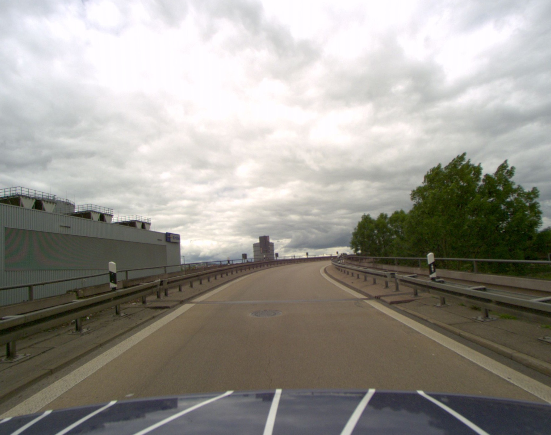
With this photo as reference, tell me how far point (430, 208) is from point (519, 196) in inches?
133

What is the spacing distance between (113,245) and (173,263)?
56.4 feet

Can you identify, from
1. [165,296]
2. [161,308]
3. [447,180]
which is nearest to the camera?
[161,308]

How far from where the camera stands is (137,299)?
6.83 m

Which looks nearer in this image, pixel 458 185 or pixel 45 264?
pixel 458 185

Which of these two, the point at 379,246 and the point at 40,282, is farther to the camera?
the point at 40,282

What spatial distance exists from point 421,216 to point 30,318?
15.4 meters

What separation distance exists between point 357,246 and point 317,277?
12699 millimetres

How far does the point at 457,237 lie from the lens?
12.2 meters

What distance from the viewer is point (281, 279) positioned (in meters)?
17.5

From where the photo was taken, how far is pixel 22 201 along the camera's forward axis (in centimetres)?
3572

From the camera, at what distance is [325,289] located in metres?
12.1

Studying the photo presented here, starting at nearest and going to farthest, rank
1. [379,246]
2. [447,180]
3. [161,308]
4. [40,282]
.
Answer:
[161,308], [447,180], [379,246], [40,282]

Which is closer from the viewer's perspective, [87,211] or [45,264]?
[45,264]

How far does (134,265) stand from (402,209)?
150ft

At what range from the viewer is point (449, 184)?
12.8 m

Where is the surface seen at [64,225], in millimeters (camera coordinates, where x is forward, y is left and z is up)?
(38964, 29293, -1286)

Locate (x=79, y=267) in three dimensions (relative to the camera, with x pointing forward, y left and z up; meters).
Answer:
(39.86, 28.43, -7.42)

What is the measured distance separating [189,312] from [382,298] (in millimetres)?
6126

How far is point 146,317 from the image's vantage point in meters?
6.99

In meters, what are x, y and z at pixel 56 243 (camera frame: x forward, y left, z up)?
(37.41, 29.44, -3.68)

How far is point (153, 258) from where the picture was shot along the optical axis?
183 feet

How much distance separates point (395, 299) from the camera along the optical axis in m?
8.44
